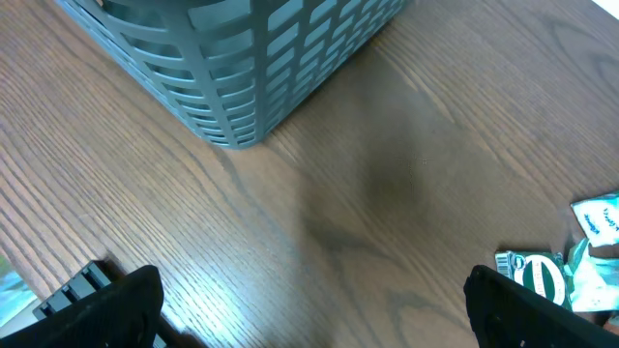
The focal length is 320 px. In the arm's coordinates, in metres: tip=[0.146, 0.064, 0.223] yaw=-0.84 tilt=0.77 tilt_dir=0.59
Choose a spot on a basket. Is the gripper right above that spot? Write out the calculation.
Basket: at (228, 58)
Where the gripper would land: (279, 277)
Error right in the picture ≈ -0.038 m
Error up in the picture ≈ 0.109 m
Picture right, in the arm's axes = (cos(yaw), sin(yaw)) = (cos(-0.84), sin(-0.84)) = (0.667, -0.745)
Picture up, in the arm's axes = (-sin(yaw), cos(yaw)) = (0.745, 0.667)
Move = error right × picture right + error up × picture up = -0.038 × (0.667, -0.745) + 0.109 × (0.745, 0.667) = (0.056, 0.101) m
New position = tip + move = (0.146, 0.064) + (0.056, 0.101) = (0.202, 0.165) m
Length of the move = √(0.056² + 0.101²) = 0.115 m
Lined up (within 0.02 m)? 0.115 ≥ 0.02, so no
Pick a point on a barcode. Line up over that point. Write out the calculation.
Barcode: at (501, 257)
Where the gripper would land: (279, 277)
Error right in the picture ≈ 0.238 m
Error up in the picture ≈ 0.020 m
Picture right, in the arm's axes = (cos(yaw), sin(yaw)) = (cos(-0.84), sin(-0.84)) = (0.667, -0.745)
Picture up, in the arm's axes = (-sin(yaw), cos(yaw)) = (0.745, 0.667)
Move = error right × picture right + error up × picture up = 0.238 × (0.667, -0.745) + 0.020 × (0.745, 0.667) = (0.174, -0.164) m
New position = tip + move = (0.146, 0.064) + (0.174, -0.164) = (0.320, -0.100) m
Length of the move = √(0.174² + (-0.164)²) = 0.239 m
Lined up already (within 0.02 m)? 0.239 ≥ 0.02, so no
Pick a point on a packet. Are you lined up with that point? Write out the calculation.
Packet: at (534, 269)
Where the gripper would land: (279, 277)
Error right in the picture ≈ 0.267 m
Error up in the picture ≈ 0.008 m
Picture right, in the arm's axes = (cos(yaw), sin(yaw)) = (cos(-0.84), sin(-0.84)) = (0.667, -0.745)
Picture up, in the arm's axes = (-sin(yaw), cos(yaw)) = (0.745, 0.667)
Move = error right × picture right + error up × picture up = 0.267 × (0.667, -0.745) + 0.008 × (0.745, 0.667) = (0.184, -0.194) m
New position = tip + move = (0.146, 0.064) + (0.184, -0.194) = (0.330, -0.130) m
Length of the move = √(0.184² + (-0.194)²) = 0.267 m
Lined up (within 0.02 m)? 0.267 ≥ 0.02, so no
